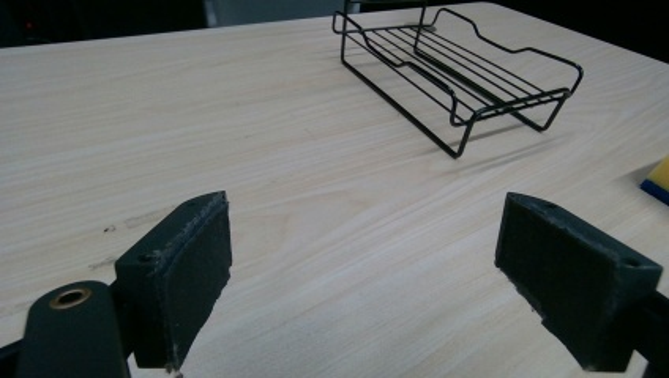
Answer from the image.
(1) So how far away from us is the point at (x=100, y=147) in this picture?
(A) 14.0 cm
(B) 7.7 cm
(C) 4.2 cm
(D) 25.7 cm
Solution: D
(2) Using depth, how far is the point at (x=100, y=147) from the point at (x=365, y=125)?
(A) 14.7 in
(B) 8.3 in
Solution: B
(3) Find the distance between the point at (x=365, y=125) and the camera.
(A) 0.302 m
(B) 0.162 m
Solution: A
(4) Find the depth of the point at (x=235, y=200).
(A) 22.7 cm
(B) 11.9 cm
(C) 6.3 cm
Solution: A
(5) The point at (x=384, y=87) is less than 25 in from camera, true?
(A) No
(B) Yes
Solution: B
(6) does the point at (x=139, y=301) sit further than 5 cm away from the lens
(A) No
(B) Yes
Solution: B
